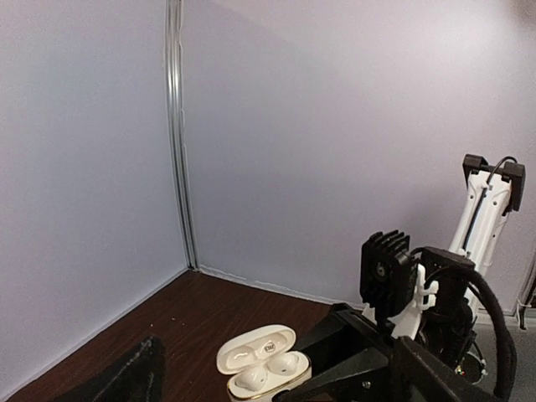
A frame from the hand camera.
1. what's the x/y/z offset of the white earbud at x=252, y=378 from the fingertips in centimetres? camera axes: x right, y down, z forward
(-1.4, 4.1, 4.4)
